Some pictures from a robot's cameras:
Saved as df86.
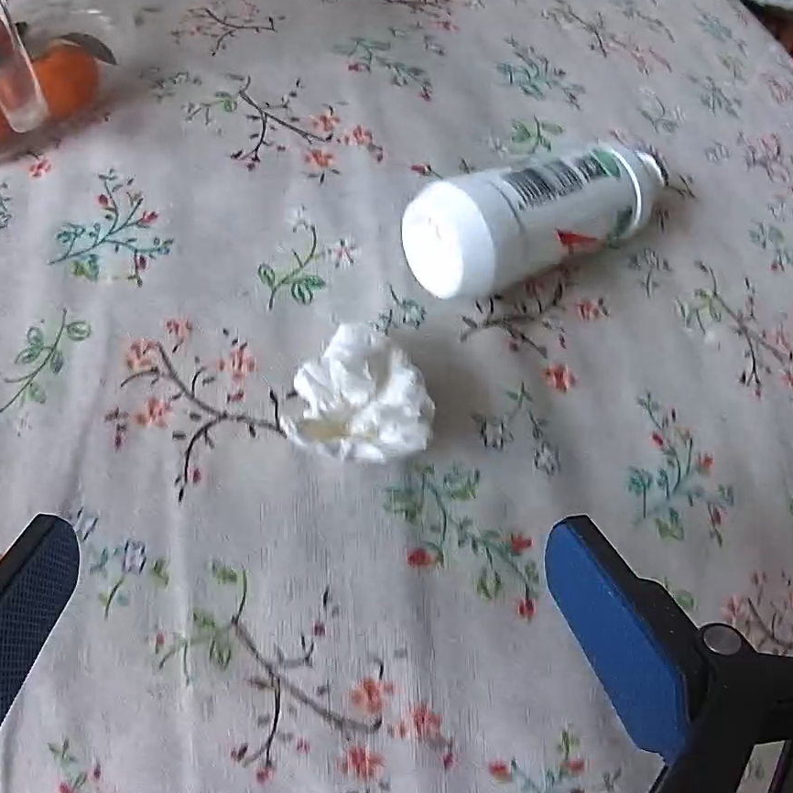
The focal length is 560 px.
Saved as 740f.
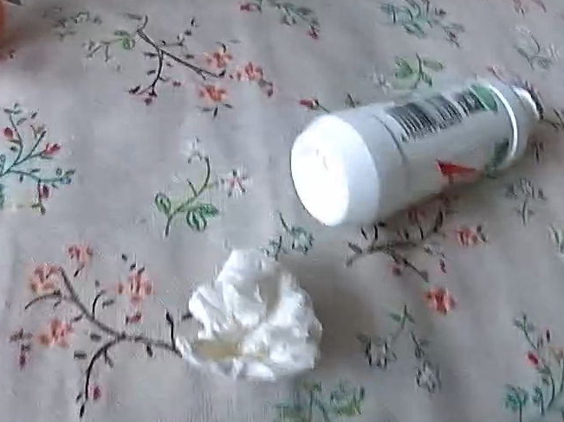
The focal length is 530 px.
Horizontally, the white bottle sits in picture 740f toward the right.
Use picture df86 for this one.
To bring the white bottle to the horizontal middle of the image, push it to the left.
